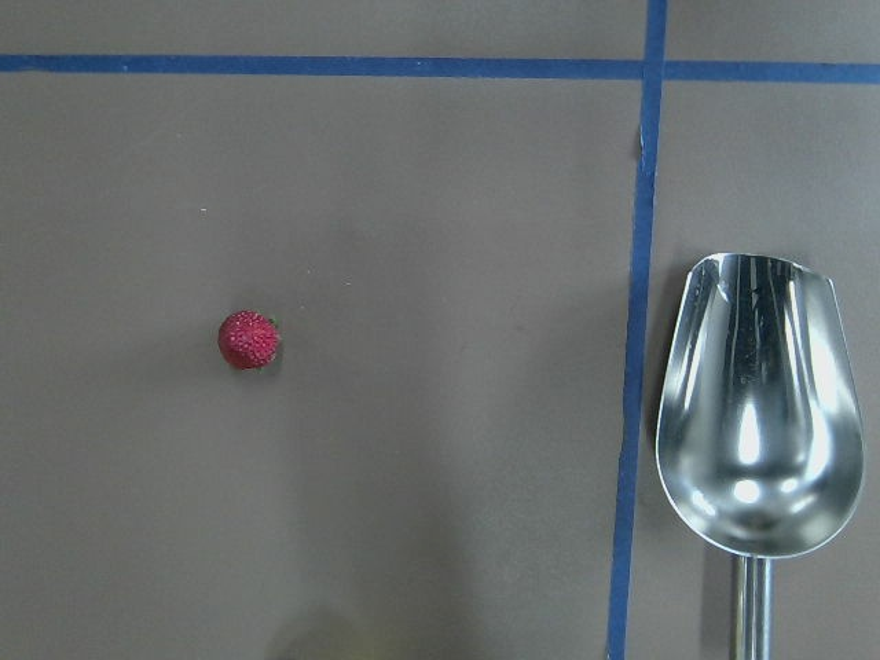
How wide is the strawberry from the gripper's point of view in meters?
0.032 meters
What's the spatial distance between the metal scoop at (759, 425) and the strawberry at (249, 337) in meters?
0.268 meters
What's the camera's distance to the metal scoop in meters?
0.326 meters
